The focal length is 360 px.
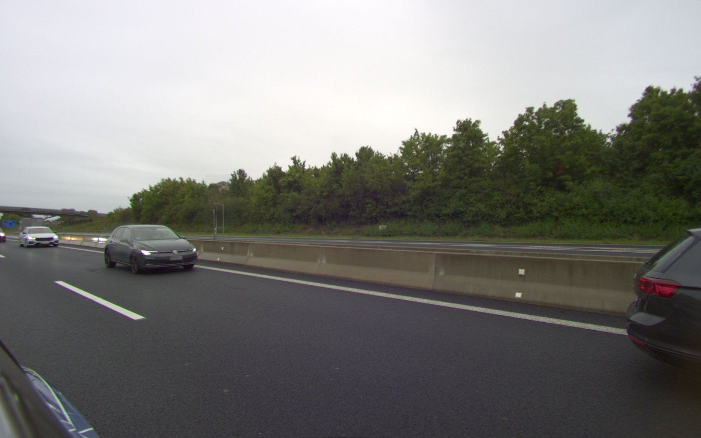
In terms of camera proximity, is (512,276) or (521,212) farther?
(521,212)

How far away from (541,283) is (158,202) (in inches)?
3168

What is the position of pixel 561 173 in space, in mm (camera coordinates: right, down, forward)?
(18920, -3773, 31841)

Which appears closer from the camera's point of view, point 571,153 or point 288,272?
point 288,272

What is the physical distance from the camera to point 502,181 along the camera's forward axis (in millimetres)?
36008

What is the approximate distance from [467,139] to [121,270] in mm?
34537

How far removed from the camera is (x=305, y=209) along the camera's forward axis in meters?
46.1

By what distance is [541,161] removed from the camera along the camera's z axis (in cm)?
3345

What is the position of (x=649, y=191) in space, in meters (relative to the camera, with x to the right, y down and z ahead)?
(23.16, -1.96, 27.71)

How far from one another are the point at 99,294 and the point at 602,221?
1337 inches

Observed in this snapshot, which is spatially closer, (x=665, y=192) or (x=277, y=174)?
(x=665, y=192)

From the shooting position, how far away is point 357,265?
9193 mm

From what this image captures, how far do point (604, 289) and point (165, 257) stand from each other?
11315mm

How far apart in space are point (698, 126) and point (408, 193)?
23.7m

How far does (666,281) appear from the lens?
3038 mm

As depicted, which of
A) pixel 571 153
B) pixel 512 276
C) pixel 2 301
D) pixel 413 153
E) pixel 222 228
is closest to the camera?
pixel 512 276

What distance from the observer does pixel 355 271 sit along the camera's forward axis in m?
9.18

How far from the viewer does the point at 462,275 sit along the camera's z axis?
7300 millimetres

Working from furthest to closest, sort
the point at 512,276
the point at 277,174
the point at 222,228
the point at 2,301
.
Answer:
the point at 222,228
the point at 277,174
the point at 2,301
the point at 512,276

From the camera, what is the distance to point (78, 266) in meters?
13.2

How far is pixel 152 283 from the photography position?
1124cm

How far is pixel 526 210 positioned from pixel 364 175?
17.4 m

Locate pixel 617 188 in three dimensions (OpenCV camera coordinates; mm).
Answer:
(22268, -2338, 29791)
